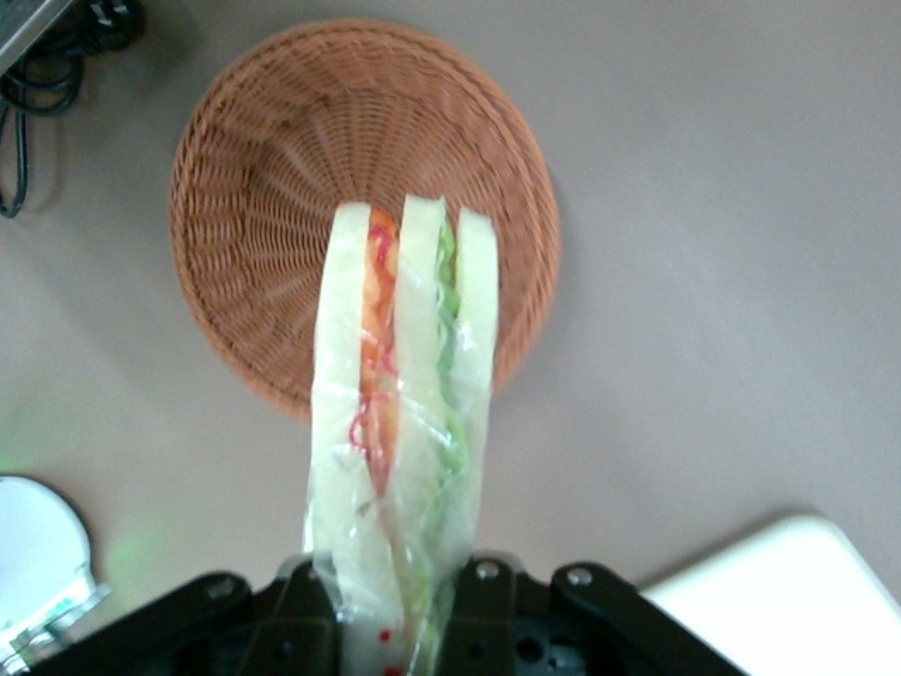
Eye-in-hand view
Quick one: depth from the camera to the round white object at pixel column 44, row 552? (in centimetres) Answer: 56.8 cm.
